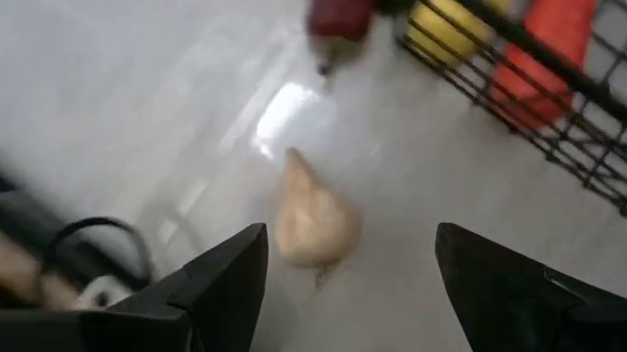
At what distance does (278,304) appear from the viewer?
0.22m

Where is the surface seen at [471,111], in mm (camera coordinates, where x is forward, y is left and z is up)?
(222, -101, 42)

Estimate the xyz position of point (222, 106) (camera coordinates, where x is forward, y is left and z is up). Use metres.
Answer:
(0.221, 0.057, 0.043)

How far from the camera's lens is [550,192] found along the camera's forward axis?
0.22 metres

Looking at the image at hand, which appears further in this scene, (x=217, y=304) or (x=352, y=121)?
(x=352, y=121)

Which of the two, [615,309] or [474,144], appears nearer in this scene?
[615,309]

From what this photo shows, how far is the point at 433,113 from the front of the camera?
222mm

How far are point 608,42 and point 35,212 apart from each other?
0.38m

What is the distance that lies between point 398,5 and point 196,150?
151 millimetres

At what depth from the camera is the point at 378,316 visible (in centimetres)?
22.2

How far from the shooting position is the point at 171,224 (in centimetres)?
22.1

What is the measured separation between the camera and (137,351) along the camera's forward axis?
44mm

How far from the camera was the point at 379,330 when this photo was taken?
0.729 ft

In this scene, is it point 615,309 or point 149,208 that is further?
point 149,208

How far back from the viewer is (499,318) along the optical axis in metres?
0.07

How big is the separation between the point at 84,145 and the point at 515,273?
24.1 cm

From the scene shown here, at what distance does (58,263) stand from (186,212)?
0.242ft

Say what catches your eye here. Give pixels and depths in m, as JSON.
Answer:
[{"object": "whitish garlic", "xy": [315, 222], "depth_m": 0.191}]
